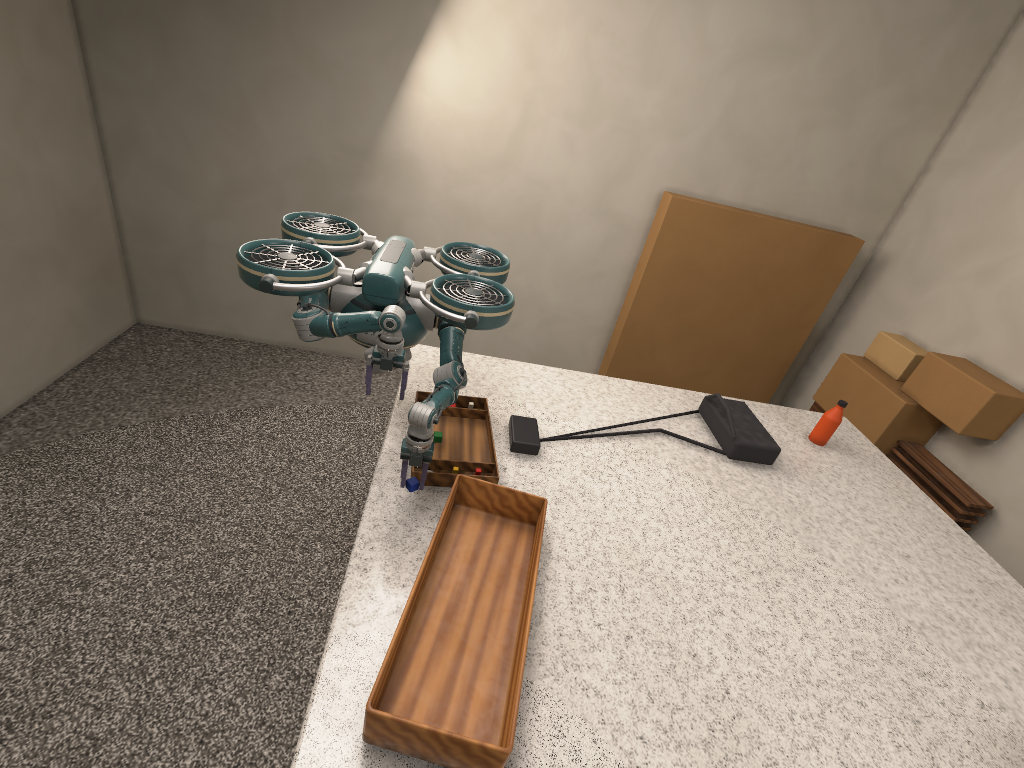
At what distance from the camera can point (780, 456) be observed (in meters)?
2.020

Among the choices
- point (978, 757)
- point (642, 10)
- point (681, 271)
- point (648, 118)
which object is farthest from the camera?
point (681, 271)

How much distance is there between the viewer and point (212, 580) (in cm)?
193.7

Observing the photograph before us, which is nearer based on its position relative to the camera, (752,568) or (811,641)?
(811,641)

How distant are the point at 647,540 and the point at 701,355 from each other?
2270 mm

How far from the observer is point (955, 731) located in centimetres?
115.4

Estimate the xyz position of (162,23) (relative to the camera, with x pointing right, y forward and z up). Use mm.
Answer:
(-1759, 2451, 1815)

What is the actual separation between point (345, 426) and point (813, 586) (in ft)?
7.831

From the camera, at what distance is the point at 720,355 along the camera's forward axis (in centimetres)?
342.5

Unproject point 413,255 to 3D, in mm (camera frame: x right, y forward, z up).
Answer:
(-313, 1545, 408)

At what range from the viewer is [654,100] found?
2.725m

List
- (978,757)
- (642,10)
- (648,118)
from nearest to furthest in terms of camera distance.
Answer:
(978,757) < (642,10) < (648,118)

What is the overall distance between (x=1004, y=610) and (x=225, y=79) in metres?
4.002

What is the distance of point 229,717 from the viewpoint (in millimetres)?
1575

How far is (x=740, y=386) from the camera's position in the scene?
11.727 ft

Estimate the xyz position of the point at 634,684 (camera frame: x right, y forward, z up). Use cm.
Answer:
(27.2, 108.1, -66.7)

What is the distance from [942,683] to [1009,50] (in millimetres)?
3285

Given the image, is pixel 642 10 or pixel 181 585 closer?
pixel 181 585

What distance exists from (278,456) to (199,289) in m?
1.441

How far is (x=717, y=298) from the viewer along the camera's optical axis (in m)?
3.190

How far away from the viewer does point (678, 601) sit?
4.248 ft

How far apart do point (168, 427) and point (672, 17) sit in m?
3.396

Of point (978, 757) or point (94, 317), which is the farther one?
point (94, 317)
